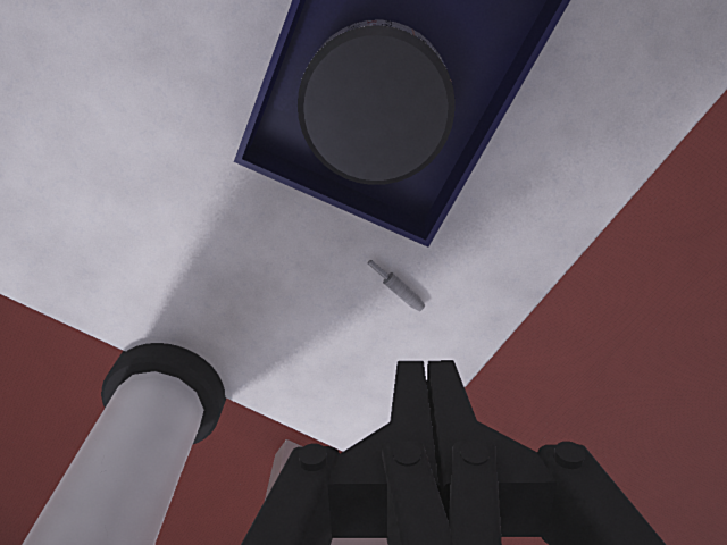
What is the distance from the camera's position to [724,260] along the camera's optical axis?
1.38 meters

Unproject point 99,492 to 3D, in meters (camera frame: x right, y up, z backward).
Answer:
(-0.148, -0.123, -0.335)

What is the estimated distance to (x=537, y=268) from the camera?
1.319ft

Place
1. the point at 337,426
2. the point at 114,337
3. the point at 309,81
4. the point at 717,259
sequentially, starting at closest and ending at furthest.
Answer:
the point at 309,81 < the point at 114,337 < the point at 337,426 < the point at 717,259

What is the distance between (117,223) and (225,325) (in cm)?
10.3

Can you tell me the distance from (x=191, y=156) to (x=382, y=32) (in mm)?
147

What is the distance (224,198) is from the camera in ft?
1.27

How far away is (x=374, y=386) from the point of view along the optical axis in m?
0.46

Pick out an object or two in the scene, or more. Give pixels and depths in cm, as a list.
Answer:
- can [376,102]: 31.6 cm
- tray [479,75]: 34.1 cm
- plug [399,287]: 40.3 cm

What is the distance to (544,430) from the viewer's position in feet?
5.43

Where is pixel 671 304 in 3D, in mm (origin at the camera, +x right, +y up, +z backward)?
(746, -78, -1444)

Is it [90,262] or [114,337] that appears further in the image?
[114,337]

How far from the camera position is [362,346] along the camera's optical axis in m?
0.44

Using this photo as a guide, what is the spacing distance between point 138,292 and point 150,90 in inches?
5.71

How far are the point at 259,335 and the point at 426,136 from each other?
200 millimetres

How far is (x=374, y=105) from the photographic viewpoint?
31.7 cm

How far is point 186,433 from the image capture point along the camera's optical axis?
0.42m

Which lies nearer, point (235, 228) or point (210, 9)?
point (210, 9)
